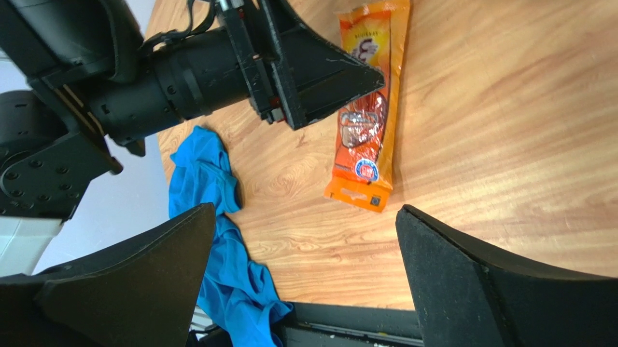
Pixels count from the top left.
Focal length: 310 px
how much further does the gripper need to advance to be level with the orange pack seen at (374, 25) 18 centimeters
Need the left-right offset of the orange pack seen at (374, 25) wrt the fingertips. right 6 centimeters
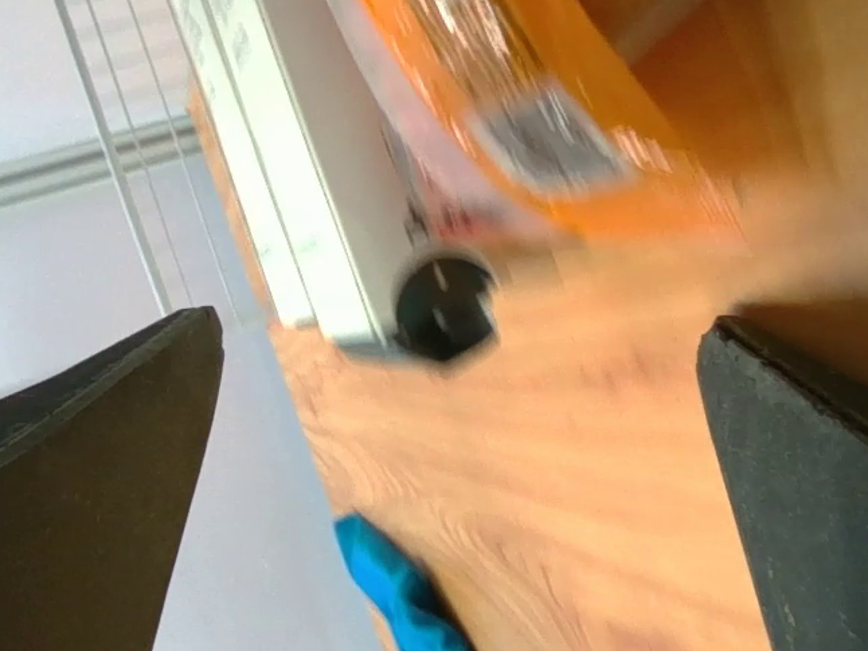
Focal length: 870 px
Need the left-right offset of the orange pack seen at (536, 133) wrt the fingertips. right 1 centimeter
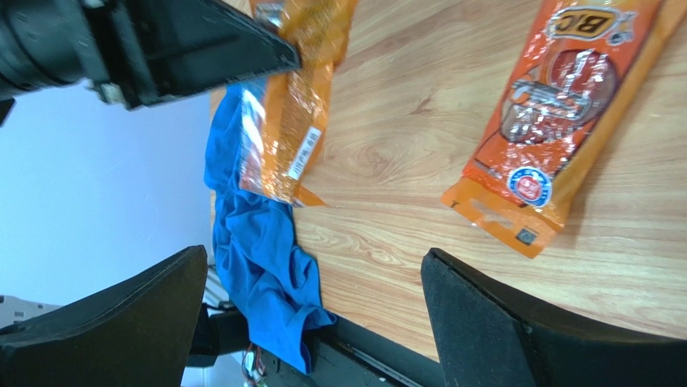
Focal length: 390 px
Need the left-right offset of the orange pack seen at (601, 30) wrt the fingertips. right 14 centimeters
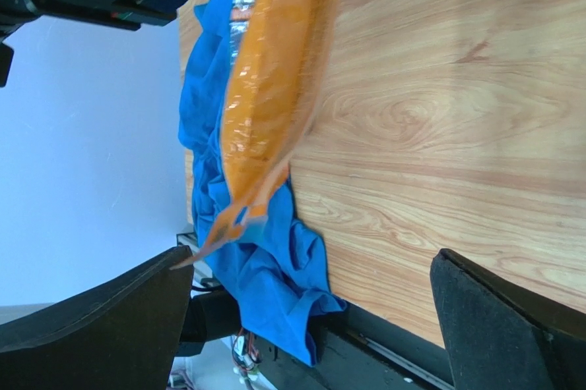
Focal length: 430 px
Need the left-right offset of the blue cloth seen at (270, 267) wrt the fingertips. left 5 centimeters
